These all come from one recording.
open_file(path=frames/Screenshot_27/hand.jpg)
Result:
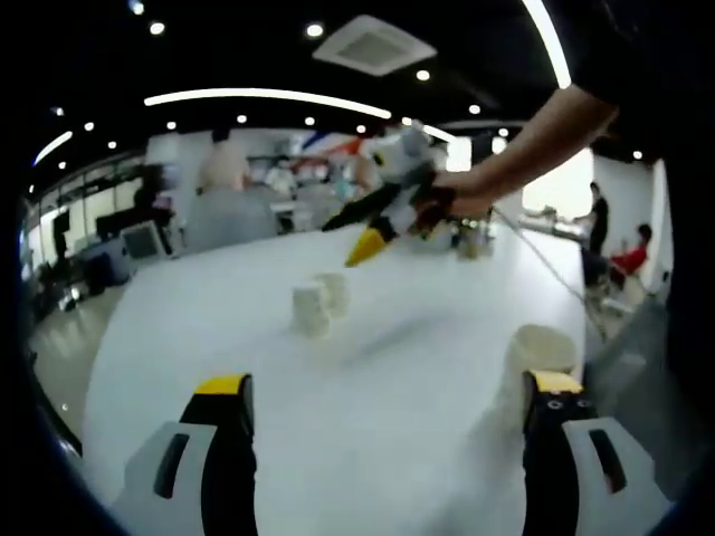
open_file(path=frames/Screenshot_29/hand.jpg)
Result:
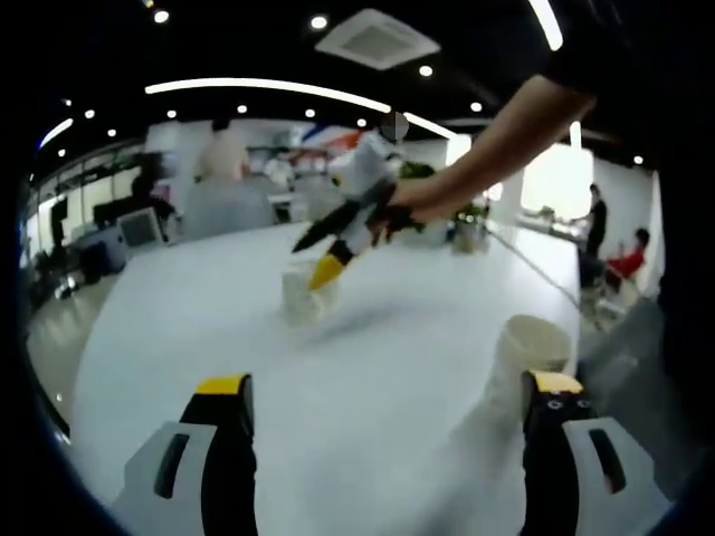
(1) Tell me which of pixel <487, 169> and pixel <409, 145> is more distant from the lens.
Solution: pixel <409, 145>
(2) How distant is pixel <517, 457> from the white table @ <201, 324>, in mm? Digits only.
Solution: 474
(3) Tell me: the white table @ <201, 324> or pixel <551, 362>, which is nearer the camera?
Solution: pixel <551, 362>
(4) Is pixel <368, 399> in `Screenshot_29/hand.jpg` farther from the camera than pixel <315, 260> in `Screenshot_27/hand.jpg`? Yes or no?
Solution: no
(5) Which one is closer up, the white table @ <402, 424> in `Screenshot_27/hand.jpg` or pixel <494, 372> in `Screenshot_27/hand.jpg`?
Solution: white table @ <402, 424> in `Screenshot_27/hand.jpg`
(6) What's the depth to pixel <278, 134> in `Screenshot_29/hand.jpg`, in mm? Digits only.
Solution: 4234
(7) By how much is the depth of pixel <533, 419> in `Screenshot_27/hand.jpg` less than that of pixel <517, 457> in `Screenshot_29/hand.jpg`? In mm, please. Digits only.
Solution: 90
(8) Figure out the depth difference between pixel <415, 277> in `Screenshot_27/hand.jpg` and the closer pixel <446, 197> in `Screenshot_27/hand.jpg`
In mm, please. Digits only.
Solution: 336
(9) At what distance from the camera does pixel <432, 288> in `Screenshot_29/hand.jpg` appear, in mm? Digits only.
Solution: 515
